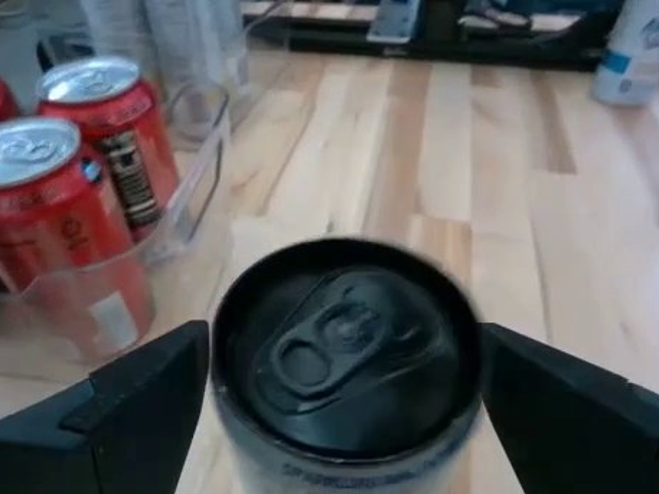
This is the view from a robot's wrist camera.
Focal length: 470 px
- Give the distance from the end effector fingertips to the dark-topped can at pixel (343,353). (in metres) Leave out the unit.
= 0.013
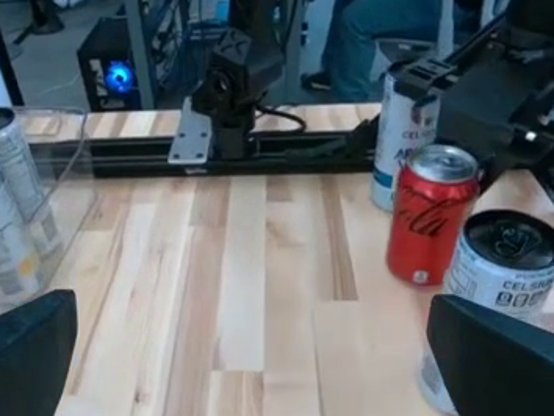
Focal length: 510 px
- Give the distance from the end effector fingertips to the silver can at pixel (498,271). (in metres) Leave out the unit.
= 0.237
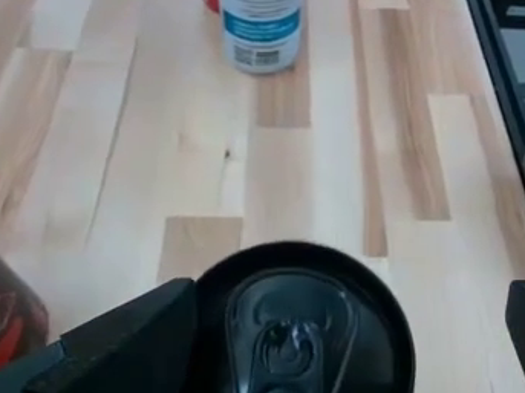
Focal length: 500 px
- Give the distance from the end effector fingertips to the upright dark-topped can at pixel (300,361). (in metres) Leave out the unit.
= 0.022
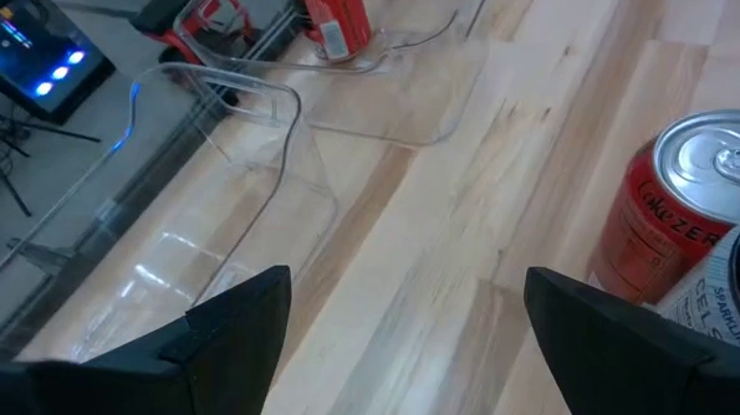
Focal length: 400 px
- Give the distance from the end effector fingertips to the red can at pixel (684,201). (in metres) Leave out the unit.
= 0.113
